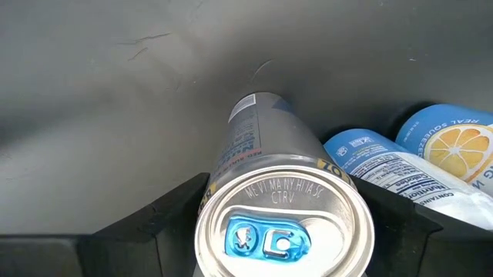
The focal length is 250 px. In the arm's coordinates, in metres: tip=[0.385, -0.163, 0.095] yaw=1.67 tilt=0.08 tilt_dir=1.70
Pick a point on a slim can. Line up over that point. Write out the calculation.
Slim can: at (281, 219)
Spot straight below the gripper: (271, 184)
Gap right in the picture ≈ -0.003 m
Gap up in the picture ≈ 0.011 m, after correcting for the viewing angle (in raw pixels, the point is below the landing spot)
Picture right, in the arm's axes = (cos(yaw), sin(yaw)) = (cos(1.67), sin(1.67)) = (-0.099, 0.995)
Picture up, in the arm's axes = (-sin(yaw), cos(yaw)) = (-0.995, -0.099)
Move = gap right * picture right + gap up * picture up = -0.003 * (-0.099, 0.995) + 0.011 * (-0.995, -0.099) = (-0.011, -0.004) m
Target = tip + move = (0.385, -0.163) + (-0.011, -0.004) = (0.374, -0.167) m
Distance to move = sqrt((-0.011)^2 + (-0.004)^2) = 0.012 m
Lined up before the move (within 0.02 m)? 0.012 < 0.02, so yes
